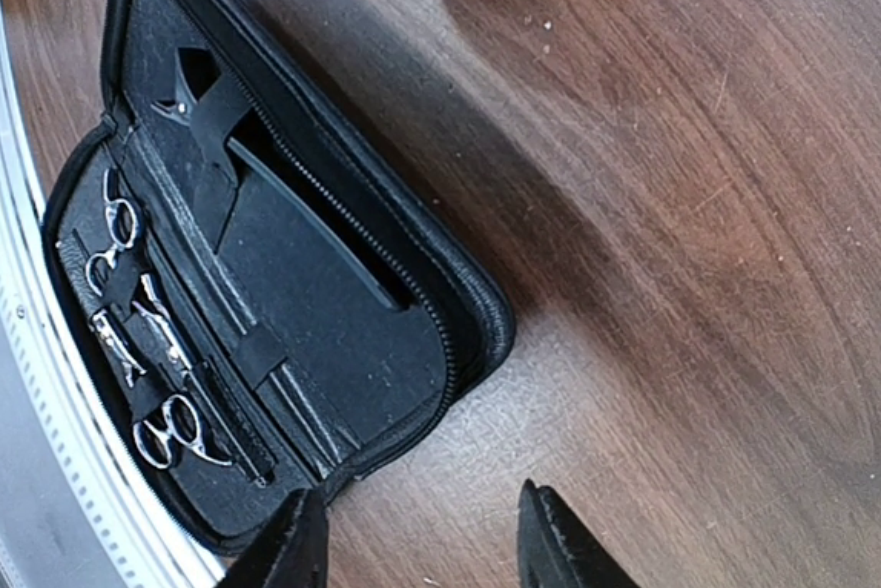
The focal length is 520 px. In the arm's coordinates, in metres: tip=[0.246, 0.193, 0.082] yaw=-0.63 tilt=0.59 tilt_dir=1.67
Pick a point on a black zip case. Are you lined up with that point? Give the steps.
Black zip case: pixel (280, 321)
Spot straight below the gripper: (514, 407)
Error right in the image ≈ -0.080 m
Error up in the image ≈ 0.027 m
Image right, in the arm's axes = (cos(yaw), sin(yaw)) = (cos(-0.63), sin(-0.63)) = (0.808, -0.589)
Image up, in the arm's axes = (-sin(yaw), cos(yaw)) = (0.589, 0.808)
Move = error right × image right + error up × image up = -0.080 × (0.808, -0.589) + 0.027 × (0.589, 0.808) = (-0.049, 0.069) m
New position = tip + move = (0.246, 0.193) + (-0.049, 0.069) = (0.197, 0.262) m
Distance to move = √((-0.049)² + 0.069²) = 0.085 m
Lined up (within 0.02 m)? 0.085 ≥ 0.02, so no
